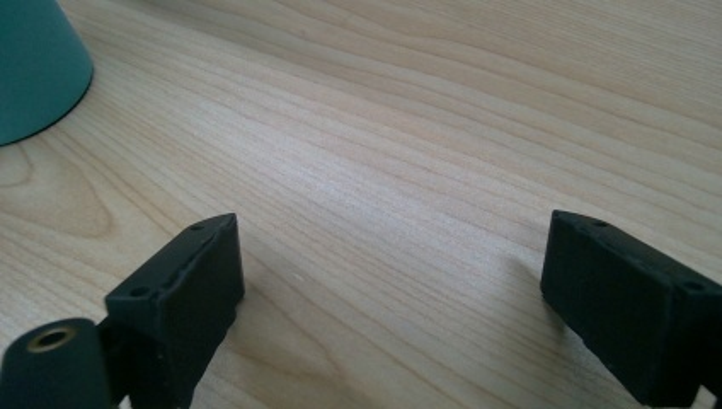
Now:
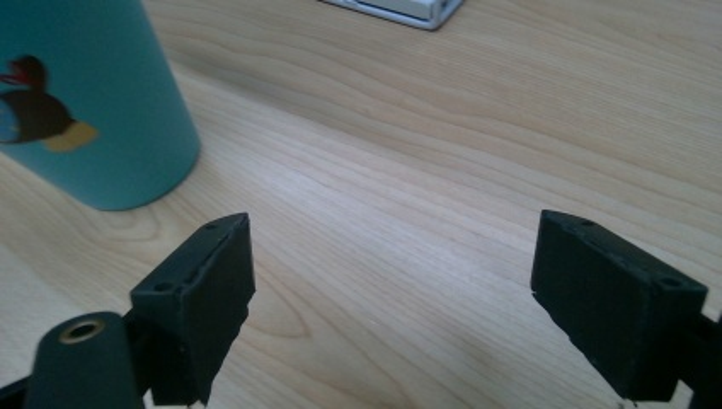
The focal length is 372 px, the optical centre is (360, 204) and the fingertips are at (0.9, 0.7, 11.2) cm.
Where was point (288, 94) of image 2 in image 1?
[208, 13]
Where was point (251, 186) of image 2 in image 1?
[155, 119]
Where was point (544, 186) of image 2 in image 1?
[507, 115]
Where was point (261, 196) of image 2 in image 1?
[167, 131]
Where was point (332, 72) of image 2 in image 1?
out of view
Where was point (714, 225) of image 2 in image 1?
[694, 156]
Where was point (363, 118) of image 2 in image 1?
[298, 40]
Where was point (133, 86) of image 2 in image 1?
out of view
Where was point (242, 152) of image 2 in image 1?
[147, 79]
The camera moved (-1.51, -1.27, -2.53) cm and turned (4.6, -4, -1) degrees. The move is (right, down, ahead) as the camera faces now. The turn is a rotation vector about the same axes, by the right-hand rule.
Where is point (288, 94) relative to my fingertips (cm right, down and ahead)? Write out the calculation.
Same point in image 1: (208, 13)
Lens distortion: small
Without the rotation = (208, 13) rotated by (-4.6, 4, 1) degrees = (245, 51)
Shift in x = 245 − 288 = -43 px
Pixels from centre = 245 − 360 = -115 px
Depth = (focal length × move right − pixels from centre × move ahead) / shift = (372 × (-1.51) − (-115) × (-2.53)) / (-43) = (-561.72 − 290.95) / (-43) = -852.67 / (-43) = 19.8 cm
Right of the camera = (x − centre x) × depth / focal length = (288 − 360) × 19.8 / 372 = -3.8 cm
Down from the camera = (y − centre y) × depth / focal length = (94 − 204) × 19.8 / 372 = -5.9 cm
From the fingertips = (right, down, depth) − fingertips = (-3.8, -5.9, 19.8) − (0.9, 0.7, 11.2) = (-4.7, -6.6, 8.6) cm
If I closed now, would that point be between the fingertips? no
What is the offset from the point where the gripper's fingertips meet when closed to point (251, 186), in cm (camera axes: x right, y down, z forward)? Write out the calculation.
Same point in image 1: (155, 119)
Lens distortion: small
Without the rotation = (155, 119) rotated by (-4.6, 4, 1) degrees = (192, 149)
Shift in x = 192 − 251 = -59 px
Pixels from centre = 192 − 360 = -168 px
Depth = (focal length × move right − pixels from centre × move ahead) / shift = (372 × (-1.51) − (-168) × (-2.53)) / (-59) = (-561.72 − 425.04) / (-59) = -986.76 / (-59) = 16.7 cm
Right of the camera = (x − centre x) × depth / focal length = (251 − 360) × 16.7 / 372 = -4.9 cm
Down from the camera = (y − centre y) × depth / focal length = (186 − 204) × 16.7 / 372 = -0.8 cm
From the fingertips = (right, down, depth) − fingertips = (-4.9, -0.8, 16.7) − (0.9, 0.7, 11.2) = (-5.8, -1.5, 5.5) cm
If I closed now, would that point be between the fingertips? no
